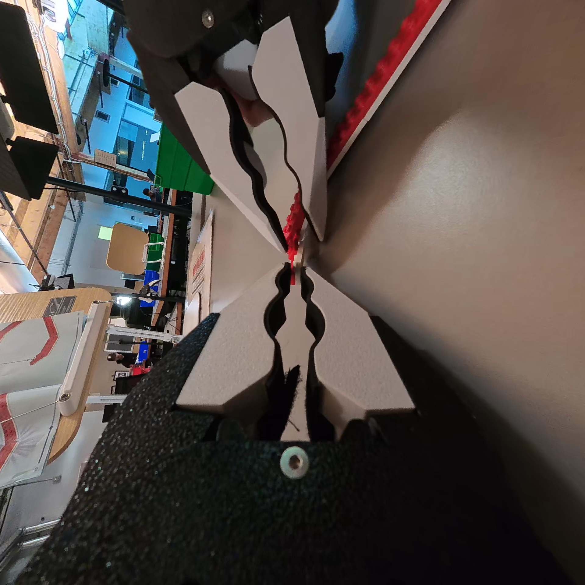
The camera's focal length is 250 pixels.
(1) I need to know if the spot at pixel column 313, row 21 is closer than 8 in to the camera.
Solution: yes
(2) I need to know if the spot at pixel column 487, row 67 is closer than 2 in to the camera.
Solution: no
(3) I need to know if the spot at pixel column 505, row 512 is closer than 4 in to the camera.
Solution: yes
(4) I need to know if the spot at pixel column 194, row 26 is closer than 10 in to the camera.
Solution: yes
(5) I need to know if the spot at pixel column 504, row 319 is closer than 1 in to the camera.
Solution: no
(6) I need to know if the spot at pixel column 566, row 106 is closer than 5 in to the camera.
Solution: yes
